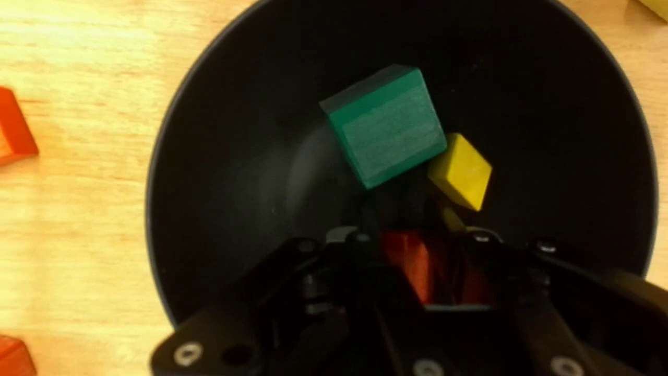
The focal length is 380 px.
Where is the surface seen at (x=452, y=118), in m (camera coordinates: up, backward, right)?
(0.034, -0.178, 0.054)

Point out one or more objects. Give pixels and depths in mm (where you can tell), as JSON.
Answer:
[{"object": "green block", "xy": [391, 138], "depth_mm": 152}, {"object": "red block", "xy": [415, 266]}, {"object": "yellow block", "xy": [469, 173], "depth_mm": 166}]

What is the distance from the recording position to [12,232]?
0.189 m

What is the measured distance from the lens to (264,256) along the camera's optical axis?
0.179 m

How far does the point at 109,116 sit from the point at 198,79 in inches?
3.51

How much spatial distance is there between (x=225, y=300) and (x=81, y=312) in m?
0.148

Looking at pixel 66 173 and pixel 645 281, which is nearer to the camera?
pixel 645 281

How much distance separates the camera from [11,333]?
19.5cm

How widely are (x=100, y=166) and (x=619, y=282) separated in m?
0.211

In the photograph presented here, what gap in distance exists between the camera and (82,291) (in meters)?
0.194

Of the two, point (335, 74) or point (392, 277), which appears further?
point (335, 74)

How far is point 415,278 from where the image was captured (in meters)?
0.142

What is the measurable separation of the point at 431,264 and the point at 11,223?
0.201 m

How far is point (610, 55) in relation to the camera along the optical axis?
12.9 cm

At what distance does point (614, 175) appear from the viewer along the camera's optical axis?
0.144m

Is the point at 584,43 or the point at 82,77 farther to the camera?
the point at 82,77

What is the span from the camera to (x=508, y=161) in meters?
0.175

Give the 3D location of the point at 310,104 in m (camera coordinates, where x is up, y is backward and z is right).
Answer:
(0.039, -0.174, -0.012)
